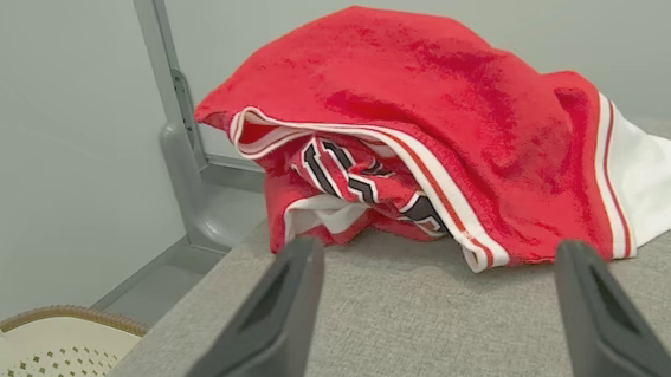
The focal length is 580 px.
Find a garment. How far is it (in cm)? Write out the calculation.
Location: (428, 142)
Edges: (463, 248), (482, 40)
Apparent span = sqrt((482 - 463)**2 + (248 - 40)**2) = 209 px
Physical span ~ 11.4 cm
Depth = focal length * physical span / apparent span = 580 * 11.4 / 209 = 31.6 cm
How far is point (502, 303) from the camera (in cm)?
28.4
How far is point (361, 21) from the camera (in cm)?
36.0
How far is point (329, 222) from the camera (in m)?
0.323
